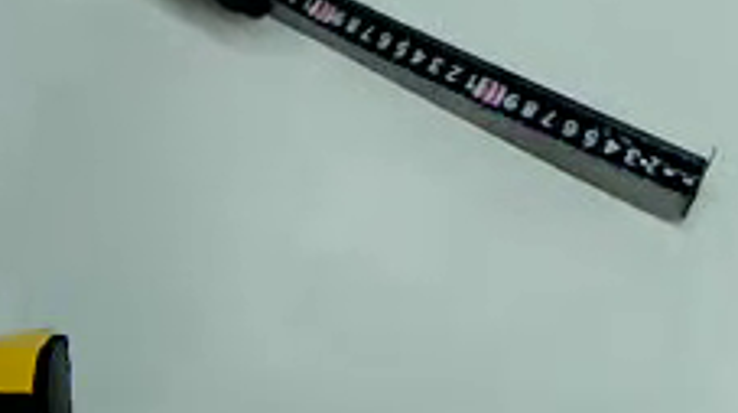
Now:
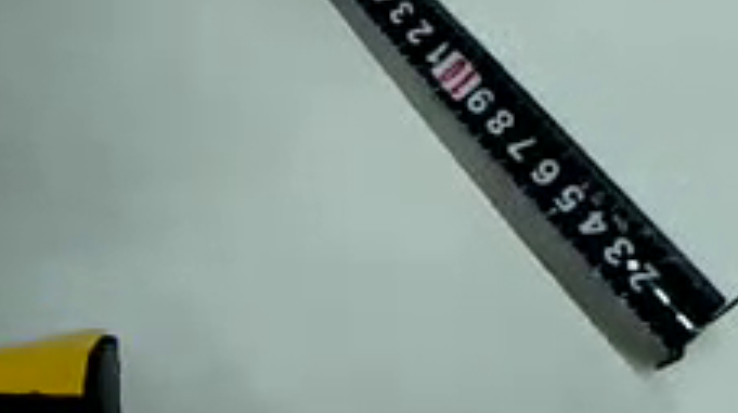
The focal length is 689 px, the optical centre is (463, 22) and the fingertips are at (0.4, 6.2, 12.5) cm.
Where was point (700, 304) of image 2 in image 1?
[695, 168]
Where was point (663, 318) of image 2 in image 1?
[677, 183]
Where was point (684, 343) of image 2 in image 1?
[694, 193]
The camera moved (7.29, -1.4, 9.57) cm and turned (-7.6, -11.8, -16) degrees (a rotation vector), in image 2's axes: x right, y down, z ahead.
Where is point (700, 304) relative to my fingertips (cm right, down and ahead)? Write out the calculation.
Same point in image 1: (695, 168)
Lens distortion: too large to triangulate
Depth ≈ 15.9 cm
Right of the camera ≈ 6.1 cm
Down from the camera ≈ 7.2 cm
From the fingertips = (right, down, depth) - fingertips = (6.1, 7.2, 15.9) - (0.4, 6.2, 12.5) = (5.7, 1.0, 3.4) cm
Is that point where the fingertips would close? no
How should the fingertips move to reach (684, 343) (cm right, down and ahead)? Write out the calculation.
Same point in image 1: (694, 193)
Lens distortion: too large to triangulate
Depth ≈ 15.4 cm
Right of the camera ≈ 5.6 cm
Down from the camera ≈ 8.1 cm
From the fingertips = (right, down, depth) - fingertips = (5.6, 8.1, 15.4) - (0.4, 6.2, 12.5) = (5.2, 1.9, 2.9) cm
Is that point where the fingertips would close? no
